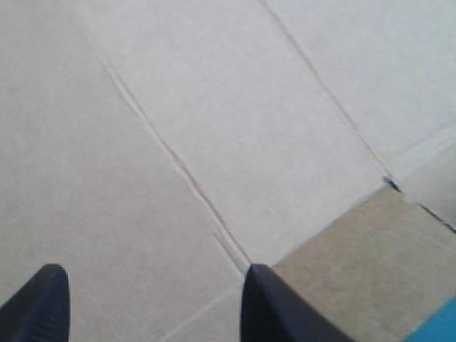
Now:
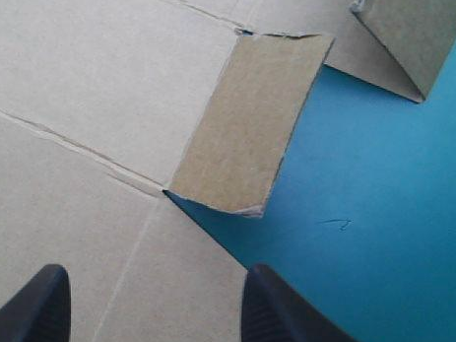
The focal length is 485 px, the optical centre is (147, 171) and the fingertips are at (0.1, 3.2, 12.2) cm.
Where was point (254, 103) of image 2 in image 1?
[391, 262]
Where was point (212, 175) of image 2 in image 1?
[321, 298]
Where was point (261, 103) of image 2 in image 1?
[401, 268]
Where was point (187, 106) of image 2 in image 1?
[311, 216]
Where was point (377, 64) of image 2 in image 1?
out of view
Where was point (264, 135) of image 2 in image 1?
[397, 299]
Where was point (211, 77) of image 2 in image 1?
[344, 203]
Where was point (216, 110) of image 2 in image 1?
[339, 237]
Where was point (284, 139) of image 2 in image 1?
[421, 318]
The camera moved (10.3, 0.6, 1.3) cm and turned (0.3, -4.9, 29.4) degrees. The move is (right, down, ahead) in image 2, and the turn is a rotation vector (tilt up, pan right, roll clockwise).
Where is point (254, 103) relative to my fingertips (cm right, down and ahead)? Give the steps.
In image 1: (391, 262)
Lens distortion: small
Corrected for the turn = (391, 262) rotated by (-0.3, 4.9, -29.4) degrees = (459, 120)
Parallax in x = 459 - 254 = 205 px
Pixels from centre = 459 - 147 = 312 px
Depth = (focal length × move right - pixels from centre × move ahead) / parallax = (485 × 10.3 - 312 × 1.3) / 205 = (4995.5 - 405.6) / 205 = 4589.9 / 205 = 22.4 cm
Right of the camera = (x - centre x) × depth / focal length = (254 - 147) × 22.4 / 485 = 4.9 cm
Down from the camera = (y - centre y) × depth / focal length = (103 - 171) × 22.4 / 485 = -3.1 cm
Offset = (right, down, depth) - fingertips = (4.9, -3.1, 22.4) - (0.1, 3.2, 12.2) = (4.8, -6.3, 10.2) cm
Between the fingers? no
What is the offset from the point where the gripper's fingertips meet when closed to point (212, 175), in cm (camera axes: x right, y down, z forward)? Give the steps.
In image 1: (321, 298)
Lens distortion: small
Corrected for the turn = (321, 298) rotated by (-0.3, 4.9, -29.4) degrees = (411, 189)
Parallax in x = 411 - 212 = 199 px
Pixels from centre = 411 - 147 = 264 px
Depth = (focal length × move right - pixels from centre × move ahead) / parallax = (485 × 10.3 - 264 × 1.3) / 199 = (4995.5 - 343.2) / 199 = 4652.3 / 199 = 23.4 cm
Right of the camera = (x - centre x) × depth / focal length = (212 - 147) × 23.4 / 485 = 3.1 cm
Down from the camera = (y - centre y) × depth / focal length = (175 - 171) × 23.4 / 485 = 0.2 cm
Offset = (right, down, depth) - fingertips = (3.1, 0.2, 23.4) - (0.1, 3.2, 12.2) = (3.0, -3.0, 11.2) cm
Between the fingers? no
